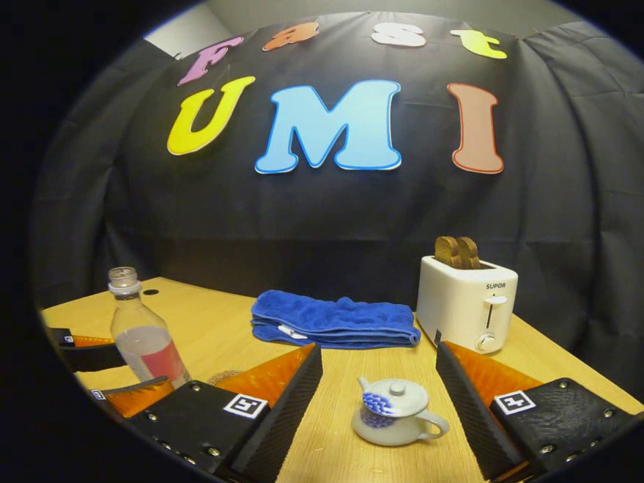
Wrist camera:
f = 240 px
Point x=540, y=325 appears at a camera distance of 36.7 centimetres.
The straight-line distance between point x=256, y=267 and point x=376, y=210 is 33.4 centimetres.
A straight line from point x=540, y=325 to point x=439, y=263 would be 39.5 centimetres long.
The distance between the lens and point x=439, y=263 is 37.7 centimetres.
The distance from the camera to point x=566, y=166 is 32.7 centimetres.
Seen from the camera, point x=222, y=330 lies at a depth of 40.6 centimetres.
